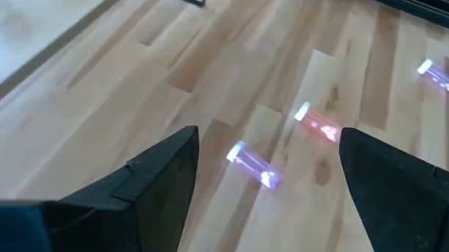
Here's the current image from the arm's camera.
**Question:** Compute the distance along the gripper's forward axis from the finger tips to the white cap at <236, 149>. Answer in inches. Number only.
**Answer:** 8.3

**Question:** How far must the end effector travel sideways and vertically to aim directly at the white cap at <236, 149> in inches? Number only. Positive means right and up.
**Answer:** (-0.9, -5.1)

